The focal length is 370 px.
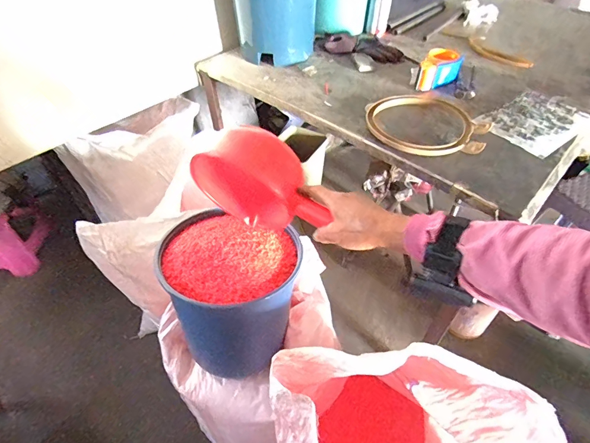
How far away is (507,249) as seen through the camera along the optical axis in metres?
0.349

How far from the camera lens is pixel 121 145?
1.050 metres

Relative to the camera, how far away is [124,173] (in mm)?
1045

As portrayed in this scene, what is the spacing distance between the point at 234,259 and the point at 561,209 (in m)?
1.104

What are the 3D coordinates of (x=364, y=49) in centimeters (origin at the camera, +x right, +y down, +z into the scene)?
(20.9, -51.6, 110.2)

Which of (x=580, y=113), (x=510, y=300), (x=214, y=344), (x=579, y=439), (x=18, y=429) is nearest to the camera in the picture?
(x=510, y=300)

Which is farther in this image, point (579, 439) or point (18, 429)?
point (579, 439)

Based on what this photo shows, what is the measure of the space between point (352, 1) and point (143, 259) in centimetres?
103.0

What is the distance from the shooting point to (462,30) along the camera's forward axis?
1265mm

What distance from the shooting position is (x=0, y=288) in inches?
59.83

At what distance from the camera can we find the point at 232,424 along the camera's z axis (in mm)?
760

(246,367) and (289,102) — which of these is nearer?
(246,367)

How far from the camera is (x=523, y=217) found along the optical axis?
26.41 inches

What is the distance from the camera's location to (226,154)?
487mm

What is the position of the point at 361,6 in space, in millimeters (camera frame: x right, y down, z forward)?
(220, -711, 1210)

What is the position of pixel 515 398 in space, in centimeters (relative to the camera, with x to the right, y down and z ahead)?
(34.1, 27.3, 57.7)

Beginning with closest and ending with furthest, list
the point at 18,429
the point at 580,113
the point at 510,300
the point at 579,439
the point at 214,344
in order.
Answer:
the point at 510,300 → the point at 214,344 → the point at 580,113 → the point at 18,429 → the point at 579,439

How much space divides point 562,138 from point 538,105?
0.122 metres

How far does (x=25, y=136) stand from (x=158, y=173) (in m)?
0.323

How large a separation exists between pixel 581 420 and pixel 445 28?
54.33 inches

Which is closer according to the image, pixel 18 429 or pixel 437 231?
pixel 437 231

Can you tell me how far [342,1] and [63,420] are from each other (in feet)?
5.156

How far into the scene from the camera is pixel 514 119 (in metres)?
0.844
